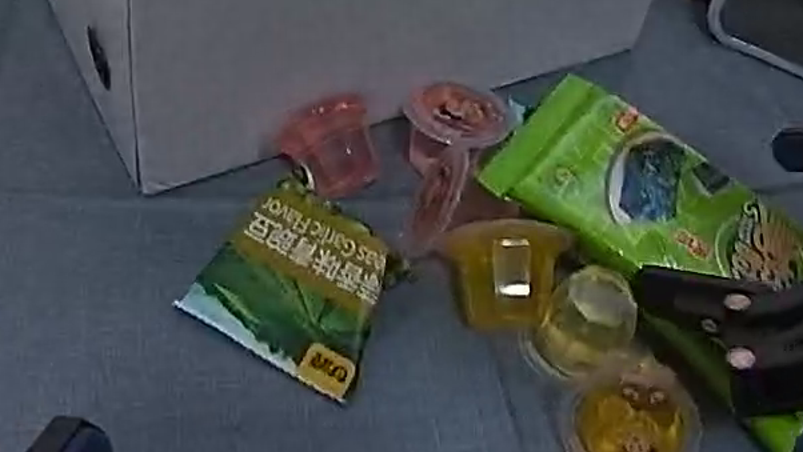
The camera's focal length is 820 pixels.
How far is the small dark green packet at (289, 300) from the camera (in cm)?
28.8
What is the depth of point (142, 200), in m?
0.309
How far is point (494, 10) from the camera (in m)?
0.361
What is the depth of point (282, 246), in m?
0.284
